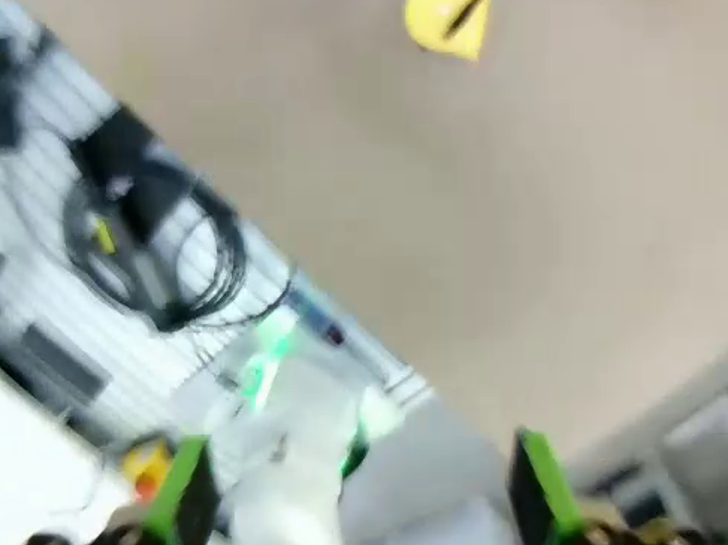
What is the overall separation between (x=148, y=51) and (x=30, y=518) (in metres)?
0.89

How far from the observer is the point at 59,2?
1.199 feet

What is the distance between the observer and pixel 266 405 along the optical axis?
0.61m

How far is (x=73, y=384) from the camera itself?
70.1 centimetres

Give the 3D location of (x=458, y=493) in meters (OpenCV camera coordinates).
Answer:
(0.348, 0.813, 1.869)

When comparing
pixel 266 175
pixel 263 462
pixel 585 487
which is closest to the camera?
pixel 266 175

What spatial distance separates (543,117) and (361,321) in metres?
0.24

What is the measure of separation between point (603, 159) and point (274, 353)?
0.44 meters

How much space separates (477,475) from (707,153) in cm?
163.9

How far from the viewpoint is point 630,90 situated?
0.39m

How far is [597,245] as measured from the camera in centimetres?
45.2

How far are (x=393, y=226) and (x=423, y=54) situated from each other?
14.3 cm

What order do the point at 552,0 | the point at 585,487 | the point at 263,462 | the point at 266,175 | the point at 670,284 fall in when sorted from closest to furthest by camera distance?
the point at 552,0
the point at 266,175
the point at 670,284
the point at 263,462
the point at 585,487

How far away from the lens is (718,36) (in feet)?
1.19

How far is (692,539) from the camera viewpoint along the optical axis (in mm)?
81

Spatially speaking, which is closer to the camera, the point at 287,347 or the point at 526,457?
the point at 526,457

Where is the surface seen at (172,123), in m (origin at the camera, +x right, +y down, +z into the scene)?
(-0.156, -0.123, 0.415)

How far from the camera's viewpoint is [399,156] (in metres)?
0.42

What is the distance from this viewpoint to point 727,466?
1900mm

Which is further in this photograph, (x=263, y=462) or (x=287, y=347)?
(x=287, y=347)

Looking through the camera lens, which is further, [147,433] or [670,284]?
[147,433]

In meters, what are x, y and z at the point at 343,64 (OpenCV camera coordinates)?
(-0.016, -0.158, 0.393)

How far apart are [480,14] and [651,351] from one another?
37.2cm
